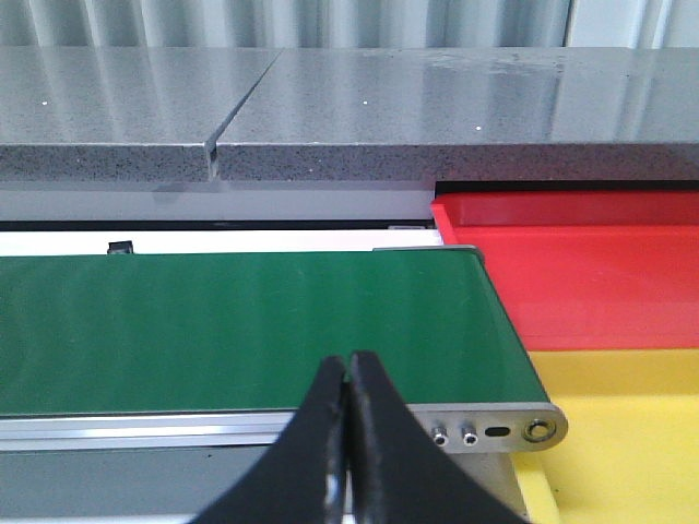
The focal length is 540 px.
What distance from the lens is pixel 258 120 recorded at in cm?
58.7

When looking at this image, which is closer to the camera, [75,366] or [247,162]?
[75,366]

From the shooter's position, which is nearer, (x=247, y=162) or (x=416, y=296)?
(x=416, y=296)

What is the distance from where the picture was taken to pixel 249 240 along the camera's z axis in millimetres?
547

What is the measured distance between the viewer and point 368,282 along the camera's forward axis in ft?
1.13

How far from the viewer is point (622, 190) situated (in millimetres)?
545

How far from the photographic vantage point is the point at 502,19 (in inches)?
42.07

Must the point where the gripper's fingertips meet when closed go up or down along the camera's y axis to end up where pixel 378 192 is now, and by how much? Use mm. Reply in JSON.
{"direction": "up", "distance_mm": 90}

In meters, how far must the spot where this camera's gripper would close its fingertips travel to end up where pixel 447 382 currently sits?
0.16

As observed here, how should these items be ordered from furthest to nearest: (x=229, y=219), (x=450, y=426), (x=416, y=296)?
(x=229, y=219)
(x=416, y=296)
(x=450, y=426)

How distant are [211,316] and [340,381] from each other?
0.747ft

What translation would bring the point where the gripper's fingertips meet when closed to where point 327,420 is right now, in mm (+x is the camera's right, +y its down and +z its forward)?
(-6, -5, -30)

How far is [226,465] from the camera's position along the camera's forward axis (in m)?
0.27

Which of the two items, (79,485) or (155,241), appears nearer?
(79,485)

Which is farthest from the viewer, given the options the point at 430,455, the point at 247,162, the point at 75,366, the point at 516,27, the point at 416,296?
the point at 516,27

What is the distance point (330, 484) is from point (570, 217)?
0.54 meters

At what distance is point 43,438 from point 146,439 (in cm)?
4.7

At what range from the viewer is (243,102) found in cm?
66.7

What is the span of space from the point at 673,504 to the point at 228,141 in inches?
17.34

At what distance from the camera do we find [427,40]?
1069mm

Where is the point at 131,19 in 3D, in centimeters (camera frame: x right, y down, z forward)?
(-42.2, -45.3, 106.8)

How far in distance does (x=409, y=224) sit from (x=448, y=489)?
0.51m

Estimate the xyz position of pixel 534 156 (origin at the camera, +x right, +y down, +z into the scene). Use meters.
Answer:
(0.180, -0.089, 0.516)

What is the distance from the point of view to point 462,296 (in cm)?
33.2

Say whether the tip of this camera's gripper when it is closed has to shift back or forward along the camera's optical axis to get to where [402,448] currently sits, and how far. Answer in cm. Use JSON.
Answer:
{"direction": "back", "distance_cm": 3.8}

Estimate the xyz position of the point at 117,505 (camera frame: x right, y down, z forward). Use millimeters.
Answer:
(-116, 130, 276)

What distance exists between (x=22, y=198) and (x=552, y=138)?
0.53 m
